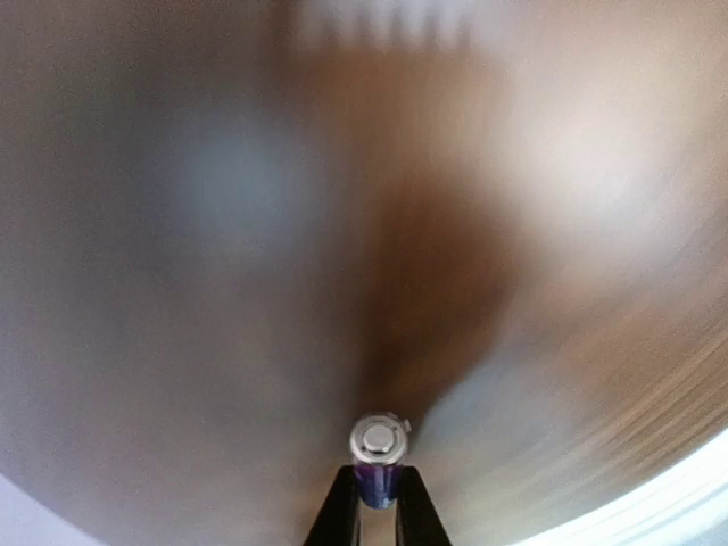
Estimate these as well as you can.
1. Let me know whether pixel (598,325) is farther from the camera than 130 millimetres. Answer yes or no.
no
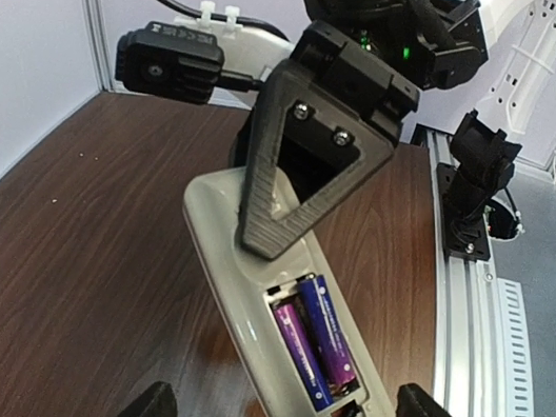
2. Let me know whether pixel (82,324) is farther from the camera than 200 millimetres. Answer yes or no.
yes
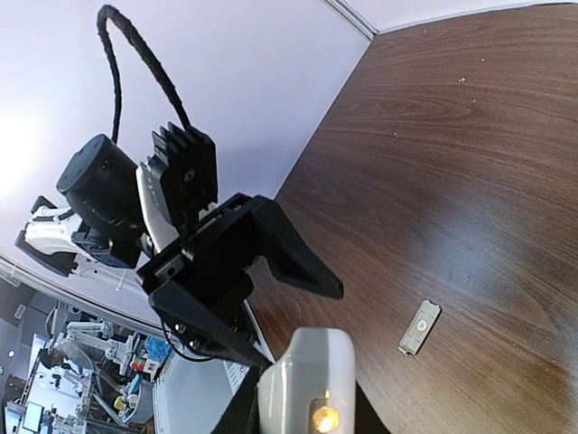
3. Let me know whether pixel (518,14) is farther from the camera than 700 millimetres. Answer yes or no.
no
